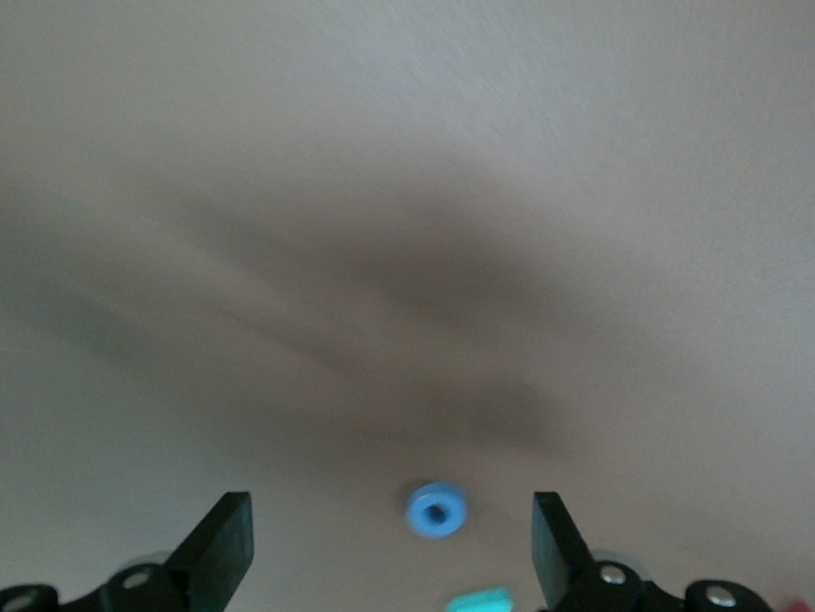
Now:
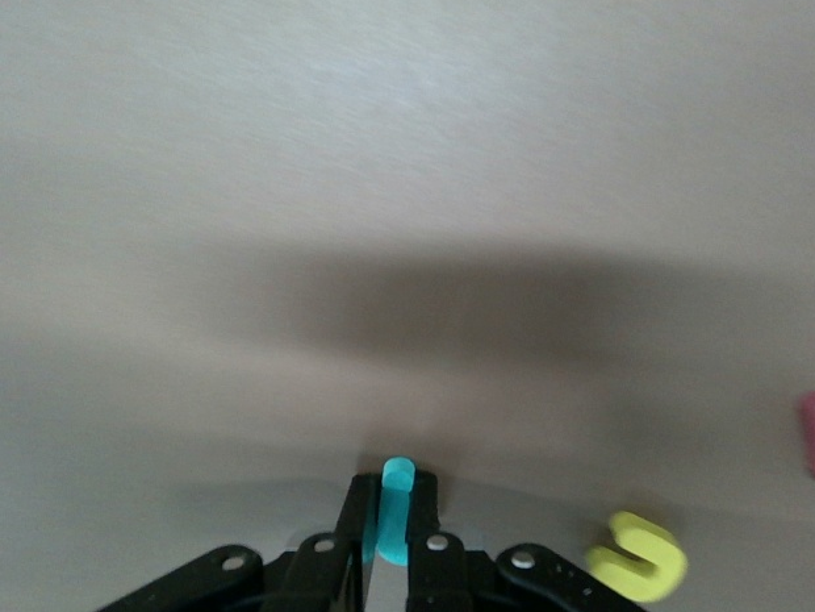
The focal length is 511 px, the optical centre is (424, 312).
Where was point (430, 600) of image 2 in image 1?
on the gripper
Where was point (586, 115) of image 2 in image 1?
[667, 433]
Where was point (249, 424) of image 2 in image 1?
[397, 519]
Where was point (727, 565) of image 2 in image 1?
out of view
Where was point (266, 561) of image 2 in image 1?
on the gripper
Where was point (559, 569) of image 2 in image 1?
on the gripper
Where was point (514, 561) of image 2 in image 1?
on the gripper
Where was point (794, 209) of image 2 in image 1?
[746, 512]
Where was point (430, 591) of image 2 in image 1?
on the gripper
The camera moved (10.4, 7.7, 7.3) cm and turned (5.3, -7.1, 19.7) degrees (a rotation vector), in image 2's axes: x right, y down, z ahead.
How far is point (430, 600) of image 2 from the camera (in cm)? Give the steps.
In image 1: it moves with the camera, so can't triangulate
Depth ~ 9.1 cm
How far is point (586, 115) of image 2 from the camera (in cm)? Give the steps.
In image 1: (667, 433)
Lens distortion: small
With the camera's turn undone = (667, 433) rotated by (-5.3, 7.1, -19.7) degrees = (793, 384)
Disparity in y = 384 - 115 = 269 px
Pixels from centre = 384 - 312 = 72 px
Depth = (focal length * move down - pixels from centre * move ahead) / disparity = (511 * 7.7 - 72 * 7.3) / 269 = (3934.7 - 525.6) / 269 = 3409.1 / 269 = 12.7 cm
